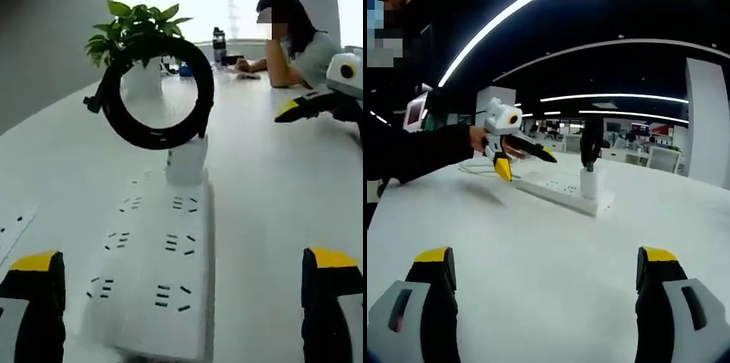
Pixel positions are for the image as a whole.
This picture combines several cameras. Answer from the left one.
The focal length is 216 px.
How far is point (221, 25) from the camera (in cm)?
178.7
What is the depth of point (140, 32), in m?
0.606
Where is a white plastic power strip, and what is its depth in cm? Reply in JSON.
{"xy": [154, 270], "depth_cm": 12.7}
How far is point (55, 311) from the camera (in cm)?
5.4
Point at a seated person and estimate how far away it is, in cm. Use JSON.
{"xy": [296, 41], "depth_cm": 63.8}
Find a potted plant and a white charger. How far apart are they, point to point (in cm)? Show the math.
Potted plant: at (140, 22), depth ≈ 61.9 cm
White charger: at (187, 160), depth ≈ 20.3 cm
Gap in the image plane ≈ 46.8 cm
Depth gap = 61.9 - 20.3 = 41.6 cm
Total distance = √(gap in the image plane² + depth gap²) = √(46.8² + 41.6²) = 62.6 cm
